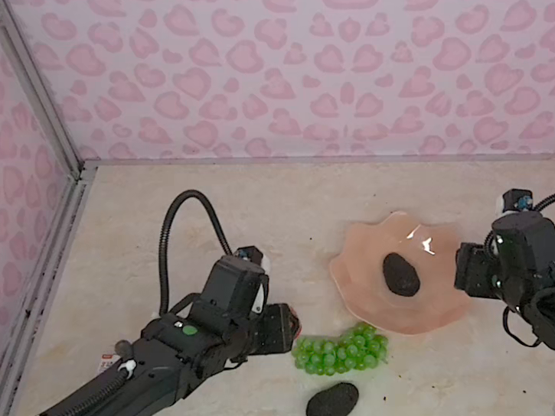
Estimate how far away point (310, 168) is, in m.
1.225
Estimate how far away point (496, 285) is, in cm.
71.9
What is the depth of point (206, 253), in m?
1.086
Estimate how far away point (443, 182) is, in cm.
120.2
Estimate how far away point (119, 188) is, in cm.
119.6
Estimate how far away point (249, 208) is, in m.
1.158
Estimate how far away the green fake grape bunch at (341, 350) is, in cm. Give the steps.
Real size ≈ 15.8 cm
Endpoints: (293, 361), (389, 340)
Size in pixels = √((389 − 293)² + (361 − 340)²) = 98 px
Focal length ≈ 570 px
Depth = focal length × real size ÷ size in pixels = 570 × 15.8 ÷ 98 = 91.9 cm
